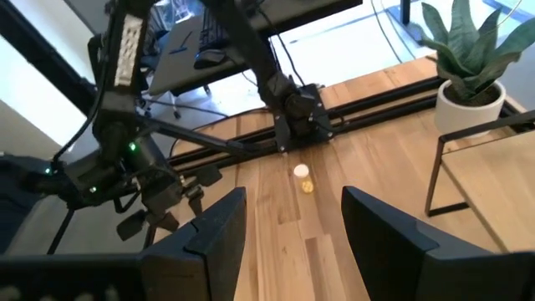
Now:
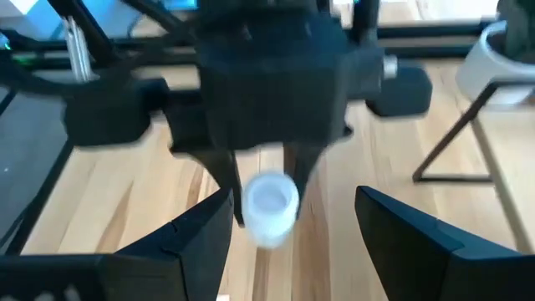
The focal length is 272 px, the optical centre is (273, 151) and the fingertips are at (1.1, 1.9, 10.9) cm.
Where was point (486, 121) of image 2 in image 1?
[449, 163]
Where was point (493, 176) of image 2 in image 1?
[466, 199]
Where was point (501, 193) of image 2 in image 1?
[475, 210]
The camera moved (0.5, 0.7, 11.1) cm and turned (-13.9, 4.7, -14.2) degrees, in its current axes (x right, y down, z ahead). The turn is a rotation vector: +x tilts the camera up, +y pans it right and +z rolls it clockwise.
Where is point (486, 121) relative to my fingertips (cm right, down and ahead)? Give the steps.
Same point in image 1: (449, 163)
Lens distortion: small
Without the rotation = (449, 163) rotated by (13.9, -4.7, 14.2) degrees = (419, 137)
Disparity in x = 419 - 486 = -67 px
Pixels from centre = 419 - 273 = 146 px
Depth = (focal length * move right - pixels from centre * move ahead) / disparity = (272 * 0.5 - 146 * 11.1) / (-67) = (136 - 1620.6) / (-67) = -1484.6 / (-67) = 22.2 cm
Right of the camera ~ 17.7 cm
Down from the camera ~ -2.4 cm
From the fingertips = (right, down, depth) - fingertips = (17.7, -2.4, 22.2) - (1.1, 1.9, 10.9) = (16.6, -4.3, 11.3) cm
Is that point where the fingertips would close? no
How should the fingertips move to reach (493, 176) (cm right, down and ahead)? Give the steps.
Same point in image 1: (466, 199)
Lens distortion: small
Without the rotation = (466, 199) rotated by (13.9, -4.7, 14.2) degrees = (421, 172)
Disparity in x = 421 - 493 = -72 px
Pixels from centre = 421 - 273 = 148 px
Depth = (focal length * move right - pixels from centre * move ahead) / disparity = (272 * 0.5 - 148 * 11.1) / (-72) = (136 - 1642.8) / (-72) = -1506.8 / (-72) = 20.9 cm
Right of the camera ~ 17.2 cm
Down from the camera ~ 1.9 cm
From the fingertips = (right, down, depth) - fingertips = (17.2, 1.9, 20.9) - (1.1, 1.9, 10.9) = (16.1, 0.0, 10.0) cm
Is that point where the fingertips would close? no
